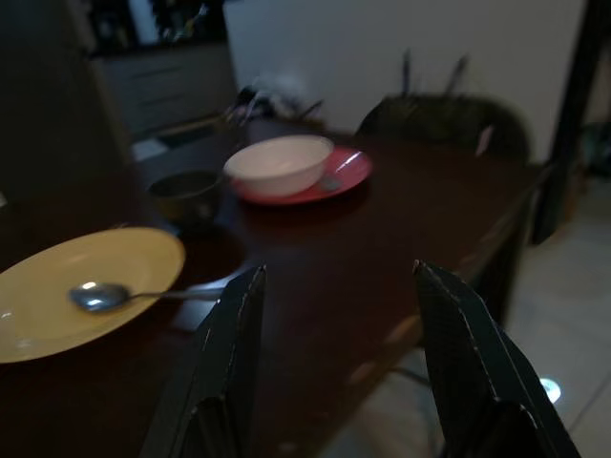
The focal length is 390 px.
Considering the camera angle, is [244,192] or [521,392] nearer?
[521,392]

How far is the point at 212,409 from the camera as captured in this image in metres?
0.066

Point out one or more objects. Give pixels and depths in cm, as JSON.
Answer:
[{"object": "spoon", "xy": [106, 296], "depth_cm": 38.6}]

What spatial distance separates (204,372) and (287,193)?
0.504 metres

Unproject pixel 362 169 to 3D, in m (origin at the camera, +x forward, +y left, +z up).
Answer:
(0.623, -0.085, 0.091)

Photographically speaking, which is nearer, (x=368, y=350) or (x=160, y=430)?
(x=160, y=430)

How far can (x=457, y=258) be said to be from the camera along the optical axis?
1.367 ft

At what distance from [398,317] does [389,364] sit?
46 millimetres

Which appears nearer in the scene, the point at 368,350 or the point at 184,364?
the point at 184,364

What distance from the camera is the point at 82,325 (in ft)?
1.201

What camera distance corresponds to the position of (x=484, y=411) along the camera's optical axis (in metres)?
0.068

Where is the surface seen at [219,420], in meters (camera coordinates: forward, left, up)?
(0.066, 0.015, -0.033)

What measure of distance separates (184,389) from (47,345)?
0.347 m

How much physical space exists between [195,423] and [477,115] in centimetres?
92.6

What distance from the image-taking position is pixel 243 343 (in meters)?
0.082

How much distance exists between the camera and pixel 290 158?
0.649 metres

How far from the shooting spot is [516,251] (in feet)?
2.145

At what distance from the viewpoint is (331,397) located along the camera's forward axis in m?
0.284
